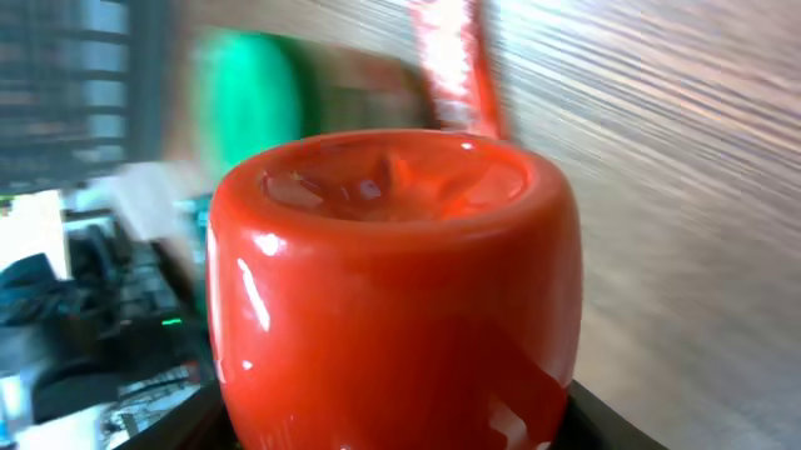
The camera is 17.0 cm above the table.
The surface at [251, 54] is 8.5 cm above the table.
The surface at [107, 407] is 11.0 cm above the table.
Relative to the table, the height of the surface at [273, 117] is 8.4 cm.
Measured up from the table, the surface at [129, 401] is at 9.4 cm.
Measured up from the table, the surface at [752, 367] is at 0.0 cm.
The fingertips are 10.7 cm off the table.
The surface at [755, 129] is 0.0 cm above the table.
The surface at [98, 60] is 6.3 cm above the table.
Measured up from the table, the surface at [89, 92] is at 7.1 cm.
